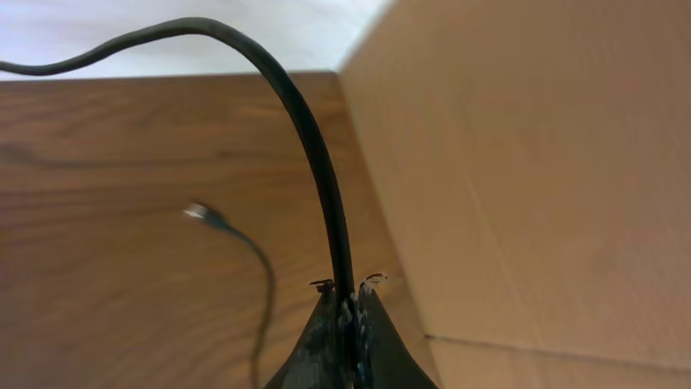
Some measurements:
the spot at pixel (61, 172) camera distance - 0.341 metres
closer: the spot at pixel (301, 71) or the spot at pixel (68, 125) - the spot at pixel (68, 125)
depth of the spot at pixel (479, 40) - 0.322 metres
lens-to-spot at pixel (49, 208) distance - 0.329 metres
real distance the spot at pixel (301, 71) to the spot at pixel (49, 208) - 0.340 metres
